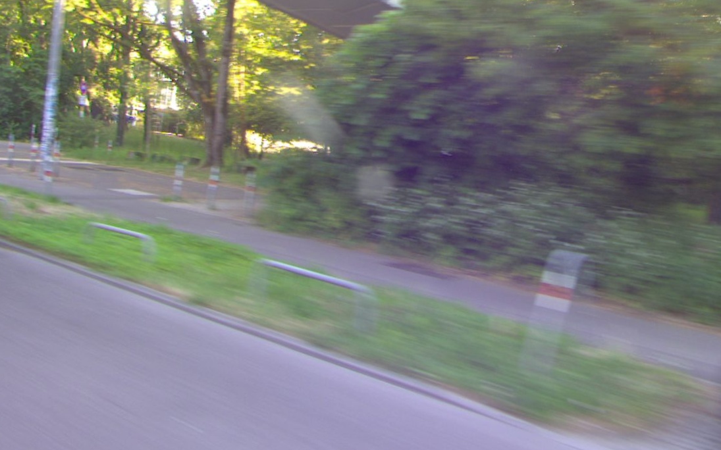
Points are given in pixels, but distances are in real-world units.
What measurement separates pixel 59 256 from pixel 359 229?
4.84 m

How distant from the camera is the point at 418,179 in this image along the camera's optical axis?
443 inches

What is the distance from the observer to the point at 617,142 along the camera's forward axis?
7.79m

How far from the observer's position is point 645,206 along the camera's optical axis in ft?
31.2

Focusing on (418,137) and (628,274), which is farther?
(418,137)

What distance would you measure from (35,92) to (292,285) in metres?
35.4

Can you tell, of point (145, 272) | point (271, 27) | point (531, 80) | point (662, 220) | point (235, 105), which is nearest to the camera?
point (145, 272)

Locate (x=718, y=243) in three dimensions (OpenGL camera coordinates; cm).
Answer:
(519, -28, -887)

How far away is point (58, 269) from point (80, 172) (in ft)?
48.0

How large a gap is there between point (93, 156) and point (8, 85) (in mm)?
13032

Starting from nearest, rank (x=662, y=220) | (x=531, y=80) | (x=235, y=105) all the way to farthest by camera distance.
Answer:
(x=531, y=80)
(x=662, y=220)
(x=235, y=105)

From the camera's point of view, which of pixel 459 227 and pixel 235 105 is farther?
pixel 235 105

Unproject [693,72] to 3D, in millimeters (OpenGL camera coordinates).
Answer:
(3925, 1735, -7168)

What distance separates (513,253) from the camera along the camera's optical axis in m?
9.64

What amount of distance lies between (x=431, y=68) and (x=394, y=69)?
854mm

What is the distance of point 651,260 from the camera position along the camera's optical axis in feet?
27.5

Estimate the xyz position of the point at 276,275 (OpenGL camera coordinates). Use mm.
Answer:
(-1014, -599, -8406)

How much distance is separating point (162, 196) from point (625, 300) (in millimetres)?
12212

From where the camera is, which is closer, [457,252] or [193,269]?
[193,269]

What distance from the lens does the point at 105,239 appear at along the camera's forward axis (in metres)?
9.54

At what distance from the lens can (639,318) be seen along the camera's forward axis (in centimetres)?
811

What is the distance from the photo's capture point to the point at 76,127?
32.8 m

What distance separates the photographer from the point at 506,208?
962cm
